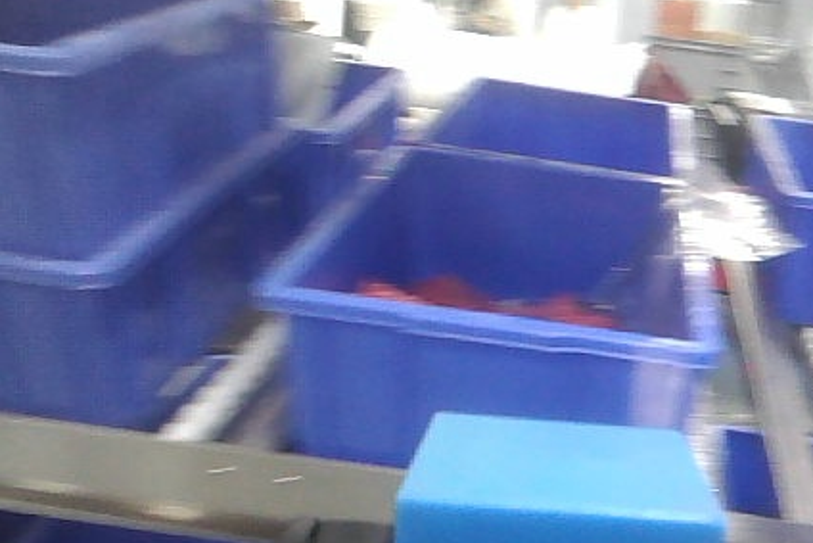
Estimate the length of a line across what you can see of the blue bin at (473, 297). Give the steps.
Actual size ≈ 36.8 cm
Edge pixels: (292, 323), (706, 266)
Size in pixels = √((706 - 292)² + (323 - 266)²) = 418 px
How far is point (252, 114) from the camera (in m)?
1.040
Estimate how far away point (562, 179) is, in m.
1.142
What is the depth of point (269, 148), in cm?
108.3
